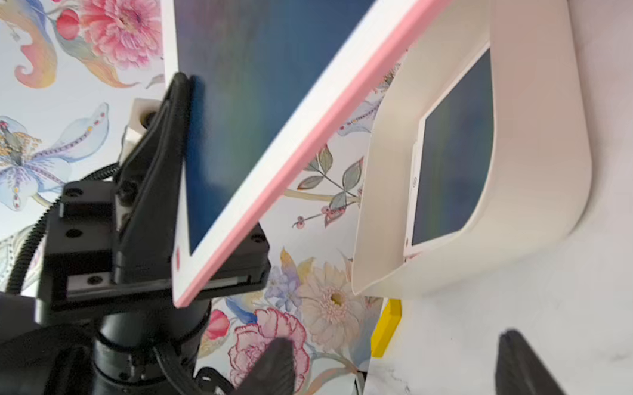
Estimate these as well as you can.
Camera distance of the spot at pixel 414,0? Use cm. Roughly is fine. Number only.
7
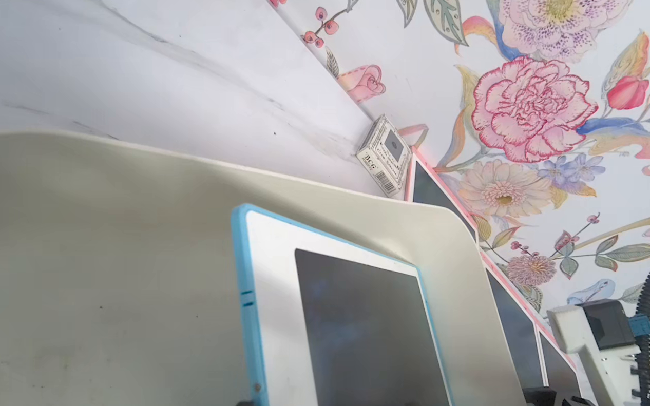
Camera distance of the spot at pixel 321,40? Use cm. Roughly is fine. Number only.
46
